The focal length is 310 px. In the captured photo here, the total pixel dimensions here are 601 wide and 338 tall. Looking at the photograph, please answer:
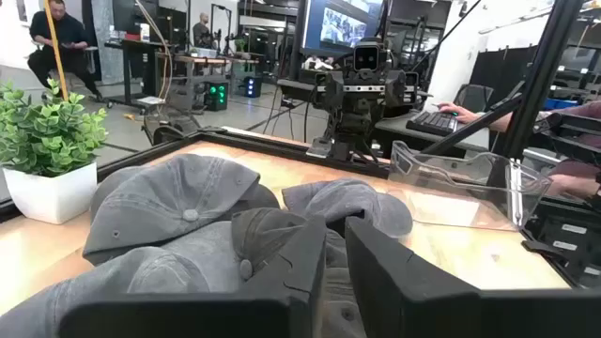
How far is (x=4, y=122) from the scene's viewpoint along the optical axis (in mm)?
331

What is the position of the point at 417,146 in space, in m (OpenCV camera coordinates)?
(0.365, -0.080, 0.969)

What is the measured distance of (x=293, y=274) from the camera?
65 mm

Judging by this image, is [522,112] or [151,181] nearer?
[151,181]

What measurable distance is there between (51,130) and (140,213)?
0.161 metres

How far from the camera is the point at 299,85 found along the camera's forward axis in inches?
44.36

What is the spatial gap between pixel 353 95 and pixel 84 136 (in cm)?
42.4

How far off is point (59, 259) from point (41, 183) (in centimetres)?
9.8

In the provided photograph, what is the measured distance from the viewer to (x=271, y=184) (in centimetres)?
59.6

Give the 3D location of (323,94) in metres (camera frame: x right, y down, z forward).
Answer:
(0.038, -0.145, 0.570)

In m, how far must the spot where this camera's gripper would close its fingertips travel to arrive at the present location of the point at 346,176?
0.597

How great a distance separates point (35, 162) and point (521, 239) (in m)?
0.730

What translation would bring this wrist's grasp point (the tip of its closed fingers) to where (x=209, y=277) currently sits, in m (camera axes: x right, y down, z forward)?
(-0.091, 0.072, 0.153)

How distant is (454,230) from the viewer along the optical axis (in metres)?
0.529

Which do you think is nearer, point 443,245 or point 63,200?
point 63,200

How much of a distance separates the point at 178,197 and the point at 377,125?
0.802 m

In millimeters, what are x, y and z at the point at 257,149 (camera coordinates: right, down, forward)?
(-112, -55, 757)

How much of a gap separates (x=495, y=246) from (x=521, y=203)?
0.127 meters

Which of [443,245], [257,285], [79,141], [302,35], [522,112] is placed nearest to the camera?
[257,285]

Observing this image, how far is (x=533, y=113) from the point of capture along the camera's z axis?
2.011 feet

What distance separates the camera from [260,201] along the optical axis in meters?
0.395

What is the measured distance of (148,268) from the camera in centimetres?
22.3

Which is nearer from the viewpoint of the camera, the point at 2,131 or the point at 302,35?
the point at 2,131

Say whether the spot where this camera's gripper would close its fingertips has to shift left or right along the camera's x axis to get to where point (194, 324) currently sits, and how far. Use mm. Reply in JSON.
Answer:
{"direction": "left", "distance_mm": 23}

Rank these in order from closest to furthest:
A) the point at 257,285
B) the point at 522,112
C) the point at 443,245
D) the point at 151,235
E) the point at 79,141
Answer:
the point at 257,285, the point at 151,235, the point at 79,141, the point at 443,245, the point at 522,112

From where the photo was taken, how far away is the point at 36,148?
34.2 cm

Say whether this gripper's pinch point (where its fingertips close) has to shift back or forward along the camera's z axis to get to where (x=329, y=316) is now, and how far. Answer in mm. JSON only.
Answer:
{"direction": "forward", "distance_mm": 109}
